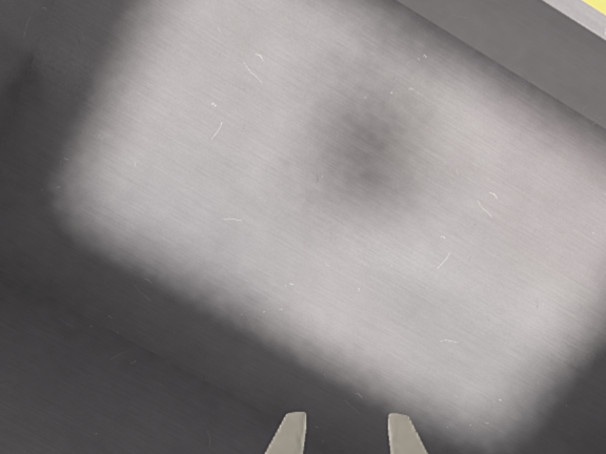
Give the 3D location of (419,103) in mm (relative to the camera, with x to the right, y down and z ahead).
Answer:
(46, -49, 197)

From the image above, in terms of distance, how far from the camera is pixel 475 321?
216mm

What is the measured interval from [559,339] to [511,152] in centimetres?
8.7

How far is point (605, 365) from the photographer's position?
0.700 ft

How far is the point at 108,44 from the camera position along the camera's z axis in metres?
0.207

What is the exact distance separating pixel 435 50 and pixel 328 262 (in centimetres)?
9.7

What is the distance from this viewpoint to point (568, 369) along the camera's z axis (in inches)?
8.51

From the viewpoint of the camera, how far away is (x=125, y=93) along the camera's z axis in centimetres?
21.1

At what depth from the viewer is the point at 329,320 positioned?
0.225m

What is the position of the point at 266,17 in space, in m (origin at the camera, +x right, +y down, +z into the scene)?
(-0.014, -0.082, 0.196)

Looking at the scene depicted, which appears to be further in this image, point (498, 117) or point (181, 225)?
point (181, 225)

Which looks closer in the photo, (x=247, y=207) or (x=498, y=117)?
(x=498, y=117)

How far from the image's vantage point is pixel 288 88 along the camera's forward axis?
0.202m

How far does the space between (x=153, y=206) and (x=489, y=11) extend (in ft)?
0.505

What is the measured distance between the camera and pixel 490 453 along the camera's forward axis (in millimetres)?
231

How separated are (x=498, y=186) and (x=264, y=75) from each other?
0.105m
